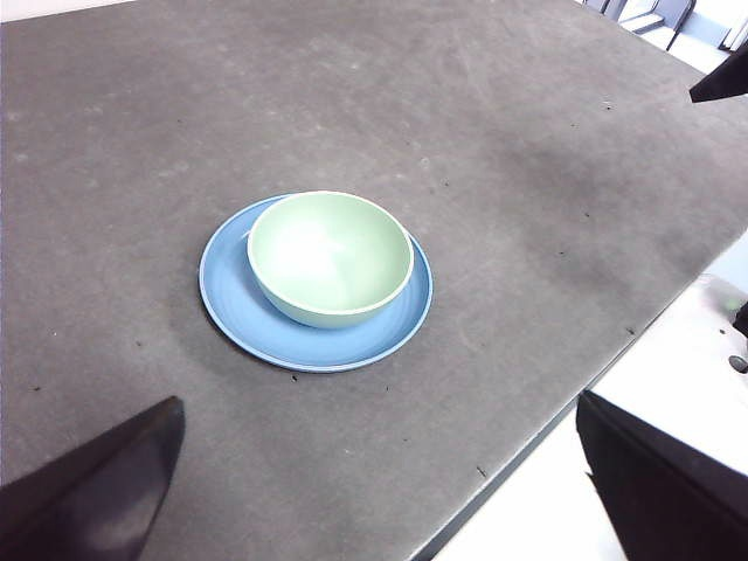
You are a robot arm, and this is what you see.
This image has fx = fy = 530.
pointing line of jaws within 2 in of the green bowl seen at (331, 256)
Yes or no?
No.

What forward advance puts the fingertips level with the green bowl? (in inches)
14.4 in.

How far must you still advance to be level with the blue plate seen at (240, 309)? (in inches)
11.9 in.

Should the hand be moved left or right to match up with the blue plate?
Left.

